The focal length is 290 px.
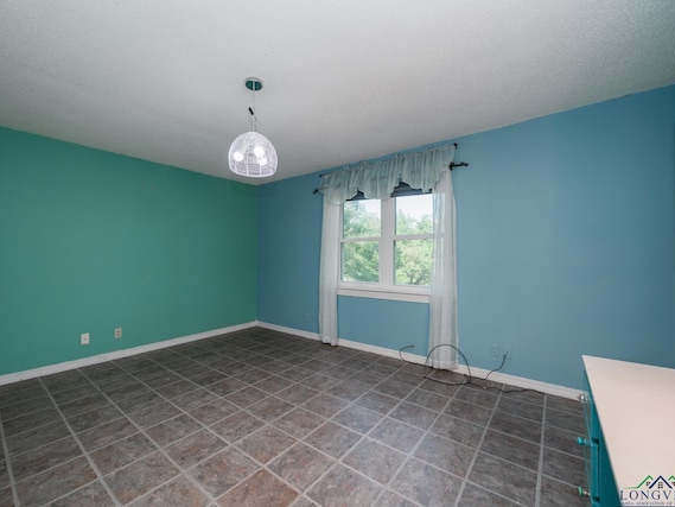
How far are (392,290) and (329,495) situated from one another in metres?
2.26

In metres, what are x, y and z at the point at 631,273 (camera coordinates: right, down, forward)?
(2.21, 0.15, 2.30)

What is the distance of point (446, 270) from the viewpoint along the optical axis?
300 centimetres

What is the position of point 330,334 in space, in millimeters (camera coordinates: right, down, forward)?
(-115, 1088, 3853)

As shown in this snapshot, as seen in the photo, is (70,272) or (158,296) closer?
(70,272)

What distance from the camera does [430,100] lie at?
7.53ft

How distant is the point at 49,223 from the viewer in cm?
274

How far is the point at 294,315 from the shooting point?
14.4 ft

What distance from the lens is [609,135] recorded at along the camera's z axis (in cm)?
238

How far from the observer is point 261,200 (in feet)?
15.8

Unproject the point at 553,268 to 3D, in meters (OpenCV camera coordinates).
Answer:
(1.83, 0.13, 2.57)

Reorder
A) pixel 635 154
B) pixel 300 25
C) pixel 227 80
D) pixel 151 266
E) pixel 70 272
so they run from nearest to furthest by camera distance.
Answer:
pixel 300 25
pixel 227 80
pixel 635 154
pixel 70 272
pixel 151 266

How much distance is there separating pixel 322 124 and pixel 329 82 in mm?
646

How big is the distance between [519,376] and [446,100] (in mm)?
2474

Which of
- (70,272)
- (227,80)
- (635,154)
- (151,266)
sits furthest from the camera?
(151,266)

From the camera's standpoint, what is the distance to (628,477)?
71 cm

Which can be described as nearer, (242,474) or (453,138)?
(242,474)

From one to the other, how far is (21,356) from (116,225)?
5.07ft

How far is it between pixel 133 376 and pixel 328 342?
2218mm

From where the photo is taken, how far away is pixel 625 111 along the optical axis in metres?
2.32

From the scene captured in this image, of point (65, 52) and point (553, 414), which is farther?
point (553, 414)

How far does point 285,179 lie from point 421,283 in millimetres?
2632

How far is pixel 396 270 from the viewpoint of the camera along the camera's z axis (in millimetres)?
3542
